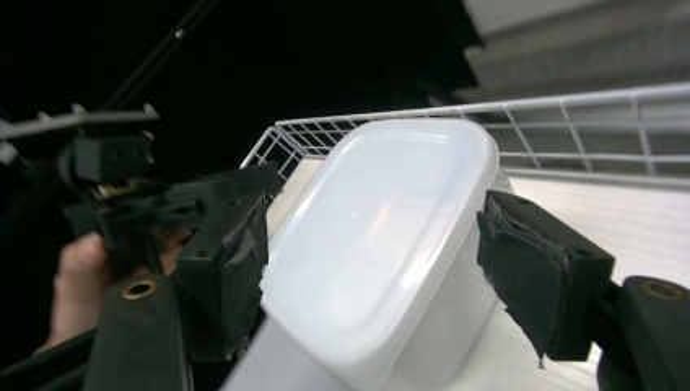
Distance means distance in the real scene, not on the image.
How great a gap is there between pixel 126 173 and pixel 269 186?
0.328 ft

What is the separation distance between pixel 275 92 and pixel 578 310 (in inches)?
52.24

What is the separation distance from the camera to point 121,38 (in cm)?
103.8

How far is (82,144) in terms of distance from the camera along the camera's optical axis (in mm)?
229

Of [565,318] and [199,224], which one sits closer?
[565,318]

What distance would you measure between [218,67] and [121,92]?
30.3 cm

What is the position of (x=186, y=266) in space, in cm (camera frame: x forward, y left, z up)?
(6.7, 3.0, -1.3)

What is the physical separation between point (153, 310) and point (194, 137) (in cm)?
123.0

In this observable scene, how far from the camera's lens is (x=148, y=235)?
0.208 m

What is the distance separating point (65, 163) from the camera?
0.225m

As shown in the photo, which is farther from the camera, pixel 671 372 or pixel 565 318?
pixel 565 318

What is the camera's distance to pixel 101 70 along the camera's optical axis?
3.405ft

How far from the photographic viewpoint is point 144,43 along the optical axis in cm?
107.2

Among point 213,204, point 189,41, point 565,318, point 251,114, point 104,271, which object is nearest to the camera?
point 565,318

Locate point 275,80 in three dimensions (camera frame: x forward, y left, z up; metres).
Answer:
(1.289, 0.250, 0.417)

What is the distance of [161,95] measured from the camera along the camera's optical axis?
3.669 ft

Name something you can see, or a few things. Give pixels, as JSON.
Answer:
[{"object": "container", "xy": [383, 237]}]

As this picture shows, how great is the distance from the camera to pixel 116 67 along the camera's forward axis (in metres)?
1.056
